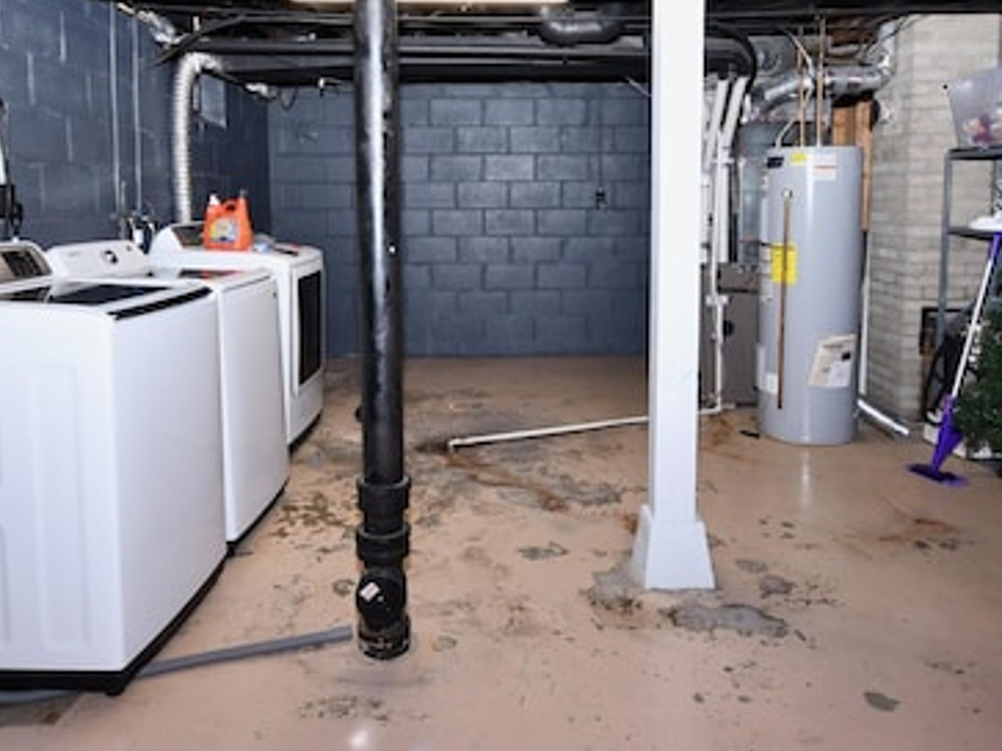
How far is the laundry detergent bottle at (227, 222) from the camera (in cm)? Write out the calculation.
Opposite edges: (239, 193), (239, 251)
Real size ≈ 28.9 cm
Size in the image = 251 − 193 = 58 px
Focal length ≈ 760 px
Distance = focal length × real size ÷ size in the image = 760 × 28.9 ÷ 58 = 378.7 cm
